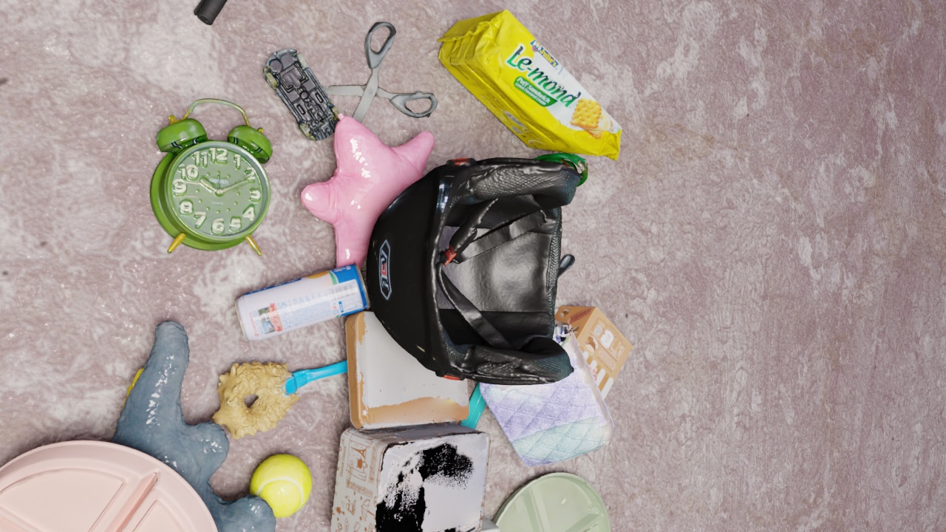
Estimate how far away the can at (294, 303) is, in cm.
73.3
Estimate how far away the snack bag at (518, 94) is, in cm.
86.1
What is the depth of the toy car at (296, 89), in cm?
75.9
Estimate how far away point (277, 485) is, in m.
0.696
